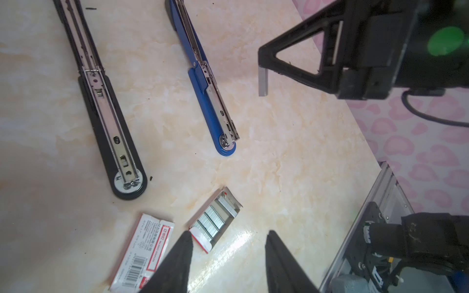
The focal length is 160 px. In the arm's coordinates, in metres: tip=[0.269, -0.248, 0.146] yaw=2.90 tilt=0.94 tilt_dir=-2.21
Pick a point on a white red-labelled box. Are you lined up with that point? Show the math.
White red-labelled box: at (144, 255)
Spot straight below the gripper: (175, 227)
Offset right in the image ~ -0.031 m
Offset up in the image ~ -0.024 m
Image right, in the arm's axes = (cos(yaw), sin(yaw)) = (cos(2.90), sin(2.90)) = (-0.971, 0.239)
Image up, in the arm's axes = (-sin(yaw), cos(yaw)) = (-0.239, -0.971)
Move = offset right * image right + offset up * image up = -0.031 * (-0.971, 0.239) + (-0.024) * (-0.239, -0.971) = (0.036, 0.016) m
Goal = tip + move = (0.269, -0.248) + (0.036, 0.016) = (0.305, -0.232) m
Length of the move = sqrt(0.036**2 + 0.016**2) = 0.039 m
Lined up (within 0.02 m)? 0.039 >= 0.02, so no
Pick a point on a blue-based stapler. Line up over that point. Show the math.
Blue-based stapler: at (223, 132)
Spot straight below the gripper: (175, 227)
Offset right in the image ~ 0.056 m
Offset up in the image ~ 0.127 m
Image right, in the arm's axes = (cos(yaw), sin(yaw)) = (cos(2.90), sin(2.90)) = (-0.971, 0.239)
Image up, in the arm's axes = (-sin(yaw), cos(yaw)) = (-0.239, -0.971)
Move = offset right * image right + offset up * image up = 0.056 * (-0.971, 0.239) + 0.127 * (-0.239, -0.971) = (-0.085, -0.110) m
Goal = tip + move = (0.269, -0.248) + (-0.085, -0.110) = (0.184, -0.358) m
Length of the move = sqrt((-0.085)**2 + (-0.110)**2) = 0.139 m
Lined up to begin with (within 0.02 m)? 0.139 >= 0.02, so no
